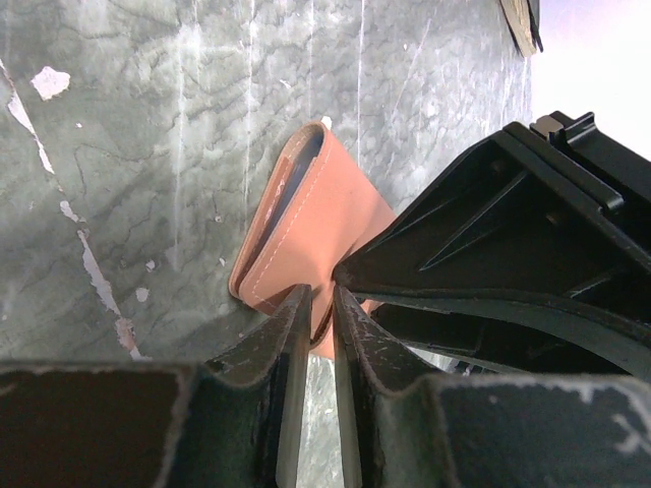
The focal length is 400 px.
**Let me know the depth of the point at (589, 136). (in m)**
The camera is 0.13m from the point at (589, 136).

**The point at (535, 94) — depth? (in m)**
I'd say 0.56m.

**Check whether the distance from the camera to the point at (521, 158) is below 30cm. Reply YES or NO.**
YES

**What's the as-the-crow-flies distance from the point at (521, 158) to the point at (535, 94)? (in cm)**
Around 53cm, point to point.

